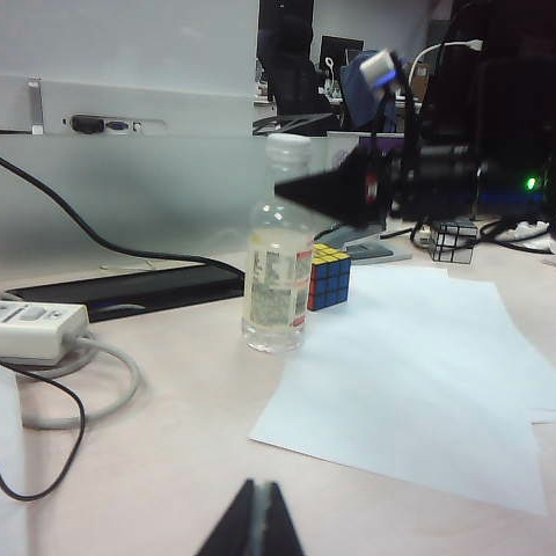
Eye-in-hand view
<question>To get rid of the power strip with a single half-width crop, which side should I cut away, right or left?</question>
<answer>left</answer>
<question>Were this image turned on its side counterclockwise, would the plastic bottle at pixel <280, 240> be shown below or above the power strip?</question>
<answer>above</answer>
<question>If a loop walks image rows from top to bottom, which of the power strip or the plastic bottle at pixel <280, 240> does it hit first?</question>
<answer>the plastic bottle</answer>
